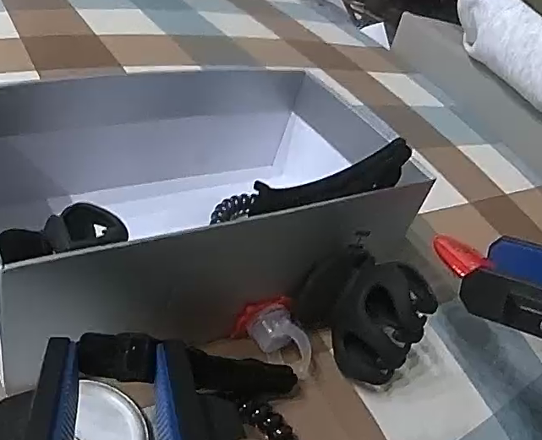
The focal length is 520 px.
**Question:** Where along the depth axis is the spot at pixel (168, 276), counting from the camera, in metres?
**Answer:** 0.151 metres.

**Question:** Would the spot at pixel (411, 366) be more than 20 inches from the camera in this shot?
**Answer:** No.

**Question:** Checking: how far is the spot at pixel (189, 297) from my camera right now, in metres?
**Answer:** 0.166 metres.

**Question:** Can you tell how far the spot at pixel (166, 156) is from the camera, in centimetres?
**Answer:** 25.0 centimetres.

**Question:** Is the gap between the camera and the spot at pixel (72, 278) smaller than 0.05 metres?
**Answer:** No.

